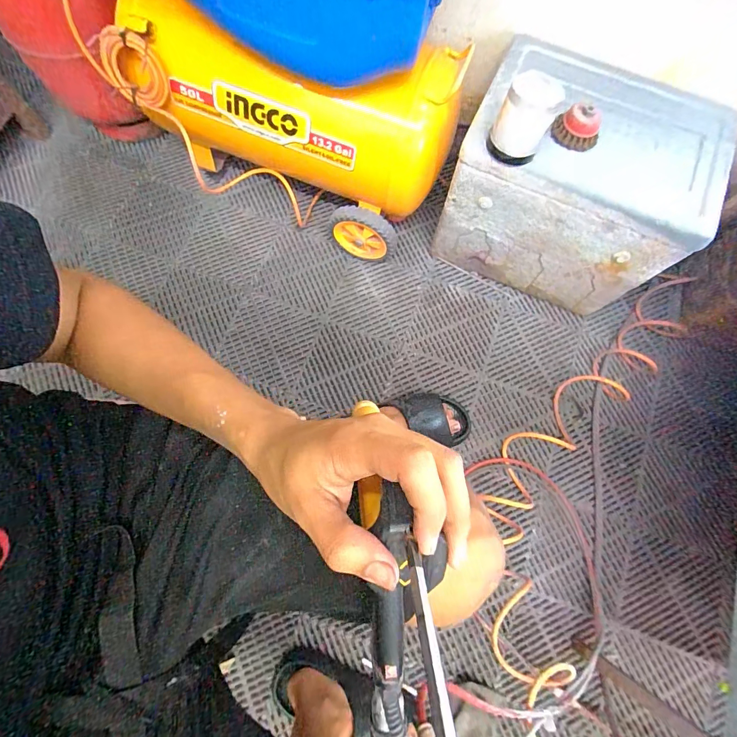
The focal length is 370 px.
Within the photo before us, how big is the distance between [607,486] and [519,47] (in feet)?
2.903

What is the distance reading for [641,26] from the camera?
2.064 ft

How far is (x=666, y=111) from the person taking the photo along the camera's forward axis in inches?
25.63

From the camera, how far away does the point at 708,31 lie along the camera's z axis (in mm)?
605

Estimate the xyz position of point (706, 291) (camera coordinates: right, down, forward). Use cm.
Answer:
(74.3, -17.0, 81.1)

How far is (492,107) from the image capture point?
62.2 cm

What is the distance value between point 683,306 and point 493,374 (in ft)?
1.499

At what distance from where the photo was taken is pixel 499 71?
25.82 inches

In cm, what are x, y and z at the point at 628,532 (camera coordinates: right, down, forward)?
(54.8, 34.5, 77.6)

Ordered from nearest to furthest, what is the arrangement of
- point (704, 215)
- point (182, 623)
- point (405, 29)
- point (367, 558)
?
point (367, 558), point (182, 623), point (405, 29), point (704, 215)

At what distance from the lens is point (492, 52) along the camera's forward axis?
2.383 feet

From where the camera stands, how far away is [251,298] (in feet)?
2.899

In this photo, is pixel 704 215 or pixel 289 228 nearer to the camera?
pixel 704 215

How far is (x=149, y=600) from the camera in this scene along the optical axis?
314 mm

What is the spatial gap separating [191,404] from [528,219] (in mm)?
665

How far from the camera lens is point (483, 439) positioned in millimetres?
818

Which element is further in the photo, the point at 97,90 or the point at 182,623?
the point at 97,90

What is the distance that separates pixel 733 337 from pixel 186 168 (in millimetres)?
1385

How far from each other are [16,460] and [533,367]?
2.891 feet

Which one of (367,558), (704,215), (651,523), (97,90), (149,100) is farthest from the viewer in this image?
(97,90)

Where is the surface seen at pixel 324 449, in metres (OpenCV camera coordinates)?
(-0.024, 0.044, 0.199)

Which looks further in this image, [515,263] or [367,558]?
[515,263]

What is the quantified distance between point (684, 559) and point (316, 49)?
117.3 cm
